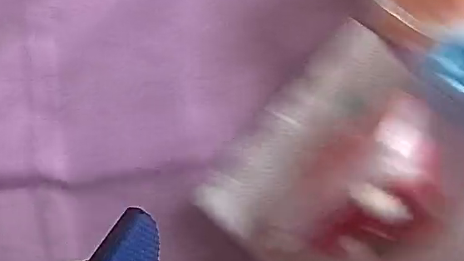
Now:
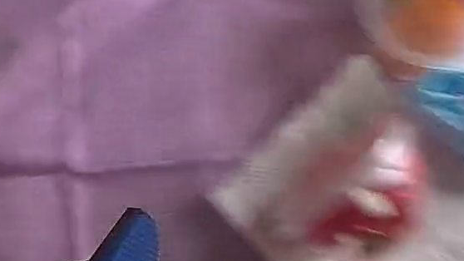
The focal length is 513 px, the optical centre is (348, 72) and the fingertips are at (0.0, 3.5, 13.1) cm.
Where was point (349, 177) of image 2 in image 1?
[355, 168]
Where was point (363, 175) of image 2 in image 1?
[371, 165]
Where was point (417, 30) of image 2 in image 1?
out of view
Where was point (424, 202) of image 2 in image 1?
[443, 186]
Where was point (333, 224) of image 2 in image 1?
[339, 227]
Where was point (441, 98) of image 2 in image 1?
[456, 68]
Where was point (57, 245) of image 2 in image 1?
out of view
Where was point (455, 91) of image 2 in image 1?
out of view
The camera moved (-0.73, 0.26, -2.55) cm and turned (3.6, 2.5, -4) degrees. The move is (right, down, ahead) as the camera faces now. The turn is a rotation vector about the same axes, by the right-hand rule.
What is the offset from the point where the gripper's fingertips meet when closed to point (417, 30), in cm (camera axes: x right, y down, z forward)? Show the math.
Match in image 1: out of view, so can't triangulate
Estimated depth ≈ 19.7 cm
Right of the camera = (x − centre x) × depth ÷ focal length = (417 − 348) × 19.7 ÷ 513 = 2.6 cm
Down from the camera = (y − centre y) × depth ÷ focal length = (30 − 72) × 19.7 ÷ 513 = -1.6 cm
Offset = (right, down, depth) − fingertips = (2.6, -1.6, 19.7) − (0.0, 3.5, 13.1) = (2.6, -5.1, 6.6) cm
If I closed now, would that point be between the fingertips? no
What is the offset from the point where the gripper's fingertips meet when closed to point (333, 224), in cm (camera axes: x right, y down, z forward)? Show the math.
Match in image 1: (339, 227)
Lens distortion: small
With the camera's turn undone = (339, 227) rotated by (-3.6, -2.5, 4) degrees = (304, 261)
Parallax in y = 261 − 224 = 37 px
Pixels from centre = 261 − 72 = 189 px
Depth = (focal length × move down − pixels from centre × move ahead) ÷ parallax = (513 × 0.26 − 189 × (-2.55)) ÷ 37 = (133.38 − (-481.95)) ÷ 37 = 615.33 ÷ 37 = 16.6 cm
Right of the camera ≈ -0.5 cm
Down from the camera ≈ 5.1 cm
Offset = (right, down, depth) − fingertips = (-0.5, 5.1, 16.6) − (0.0, 3.5, 13.1) = (-0.5, 1.6, 3.5) cm
If I closed now, would that point be between the fingertips? no
